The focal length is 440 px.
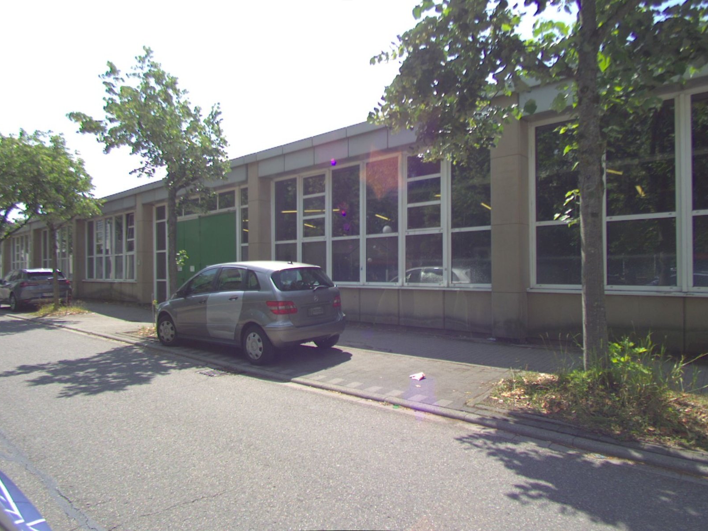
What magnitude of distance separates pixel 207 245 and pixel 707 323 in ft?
45.5

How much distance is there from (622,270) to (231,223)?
11292 millimetres

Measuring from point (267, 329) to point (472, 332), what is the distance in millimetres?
4436

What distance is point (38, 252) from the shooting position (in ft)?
91.8

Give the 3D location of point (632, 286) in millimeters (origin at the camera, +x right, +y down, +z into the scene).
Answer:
(4636, 349, 7373)

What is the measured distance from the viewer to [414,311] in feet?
32.5

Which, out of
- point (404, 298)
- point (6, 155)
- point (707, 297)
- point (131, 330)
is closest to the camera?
point (707, 297)

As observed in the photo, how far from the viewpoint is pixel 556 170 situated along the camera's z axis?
10.2m

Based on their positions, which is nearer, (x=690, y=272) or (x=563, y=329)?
(x=690, y=272)

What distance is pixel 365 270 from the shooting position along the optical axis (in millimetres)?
10963

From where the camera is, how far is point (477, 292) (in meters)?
8.83

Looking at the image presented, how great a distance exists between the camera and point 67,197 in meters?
14.9

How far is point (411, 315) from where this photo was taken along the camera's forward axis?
9926 millimetres

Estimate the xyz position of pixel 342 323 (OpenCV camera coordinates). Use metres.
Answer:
(-0.20, 0.97, 7.59)

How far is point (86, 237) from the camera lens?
2315cm

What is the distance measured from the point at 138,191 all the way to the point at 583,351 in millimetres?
16879

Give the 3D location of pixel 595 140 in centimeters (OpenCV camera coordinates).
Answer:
(247, -124, 453)

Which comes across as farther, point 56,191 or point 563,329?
point 56,191

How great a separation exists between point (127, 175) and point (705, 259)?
426 inches

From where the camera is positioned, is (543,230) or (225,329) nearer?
(225,329)

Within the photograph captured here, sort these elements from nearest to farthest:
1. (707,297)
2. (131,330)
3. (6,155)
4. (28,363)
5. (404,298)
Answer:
(707,297), (28,363), (404,298), (131,330), (6,155)

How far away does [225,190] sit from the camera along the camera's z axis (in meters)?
14.8

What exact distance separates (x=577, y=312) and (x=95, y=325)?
13084 mm
